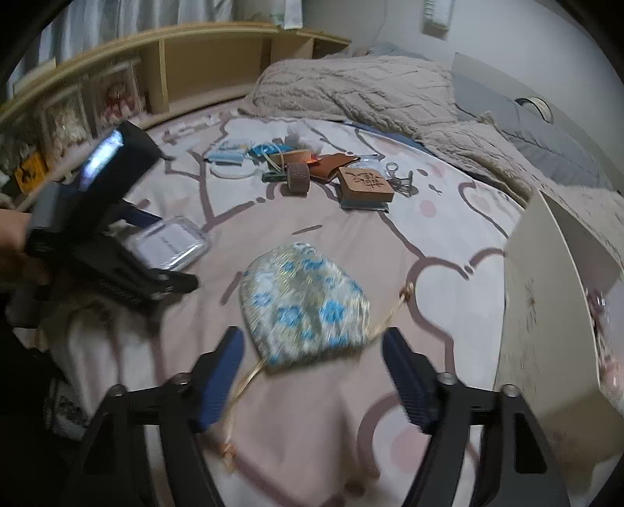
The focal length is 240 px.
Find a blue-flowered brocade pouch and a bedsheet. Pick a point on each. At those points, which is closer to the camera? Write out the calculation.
Blue-flowered brocade pouch: at (304, 312), depth ≈ 17.3 cm
Bedsheet: at (326, 433), depth ≈ 13.0 cm
Comparison: 13.0 < 17.3
Closer to the camera: bedsheet
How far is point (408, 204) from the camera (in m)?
0.317
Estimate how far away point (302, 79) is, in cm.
49.9
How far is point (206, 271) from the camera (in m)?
0.207
